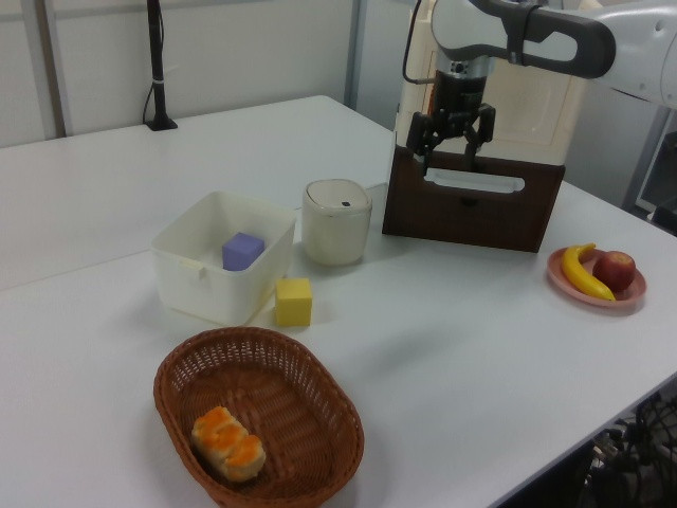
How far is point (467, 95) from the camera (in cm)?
95.9
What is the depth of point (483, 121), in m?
1.045
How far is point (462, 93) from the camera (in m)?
0.957
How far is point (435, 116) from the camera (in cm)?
99.5
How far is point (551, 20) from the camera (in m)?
0.697
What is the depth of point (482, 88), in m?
0.968
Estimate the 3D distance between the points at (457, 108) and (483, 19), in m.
0.220
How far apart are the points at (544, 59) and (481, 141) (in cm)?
33.7
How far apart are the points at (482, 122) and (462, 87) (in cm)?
11.5
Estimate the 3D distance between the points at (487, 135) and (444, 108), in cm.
11.2
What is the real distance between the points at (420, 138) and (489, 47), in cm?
24.5
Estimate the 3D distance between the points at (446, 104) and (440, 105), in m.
0.012
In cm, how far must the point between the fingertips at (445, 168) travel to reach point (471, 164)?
4.4
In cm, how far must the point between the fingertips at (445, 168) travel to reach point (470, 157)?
4.6
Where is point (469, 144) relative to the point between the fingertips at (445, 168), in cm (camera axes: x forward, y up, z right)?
0.2, 4.1, 3.9
